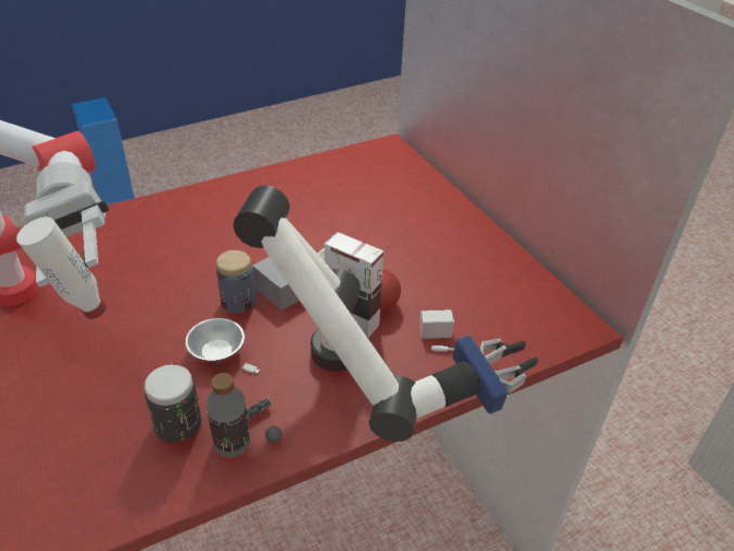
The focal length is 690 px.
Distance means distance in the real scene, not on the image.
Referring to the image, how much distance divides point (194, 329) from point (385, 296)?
339 mm

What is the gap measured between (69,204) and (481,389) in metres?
0.644

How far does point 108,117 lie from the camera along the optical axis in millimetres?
2568

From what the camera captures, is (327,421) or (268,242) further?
(327,421)

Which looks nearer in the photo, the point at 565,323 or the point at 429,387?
the point at 429,387

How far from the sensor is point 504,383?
105.2 centimetres

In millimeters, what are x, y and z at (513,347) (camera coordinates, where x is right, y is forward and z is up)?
(230, 1095, -112)

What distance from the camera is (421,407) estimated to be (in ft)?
3.331

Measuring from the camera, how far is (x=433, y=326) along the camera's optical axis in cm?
121.7

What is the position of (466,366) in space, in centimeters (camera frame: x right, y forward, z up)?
(15.0, 105.0, -13.8)

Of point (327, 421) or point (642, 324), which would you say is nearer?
point (327, 421)

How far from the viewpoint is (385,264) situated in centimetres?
139.1

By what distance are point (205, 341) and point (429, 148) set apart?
77.3 centimetres

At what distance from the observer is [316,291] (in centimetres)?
101.1

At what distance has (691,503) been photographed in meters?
2.021

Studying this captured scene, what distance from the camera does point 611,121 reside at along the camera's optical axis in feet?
3.760

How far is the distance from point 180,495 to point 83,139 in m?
0.546
